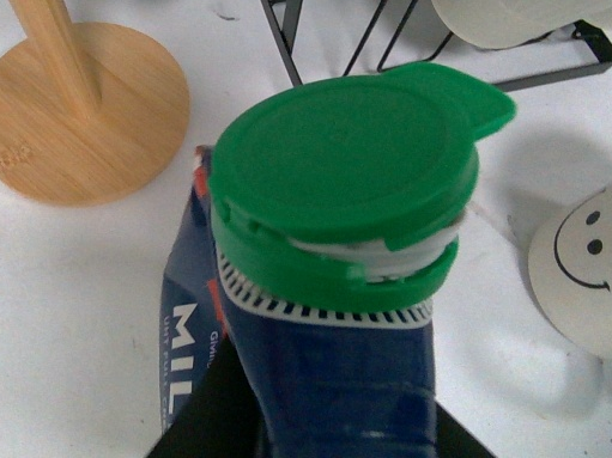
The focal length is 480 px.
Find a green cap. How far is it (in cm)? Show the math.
Location: (357, 158)
Edge pixels: (230, 126), (453, 219)
Span in the image = √((453 − 230)² + (219 − 126)²) = 242 px
True span ≈ 3.0 cm
Distance = focal length × true span ÷ span in the image = 480 × 3.0 ÷ 242 = 6.0 cm
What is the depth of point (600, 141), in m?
0.31
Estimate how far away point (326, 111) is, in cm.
6.3
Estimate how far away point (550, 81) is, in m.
0.33
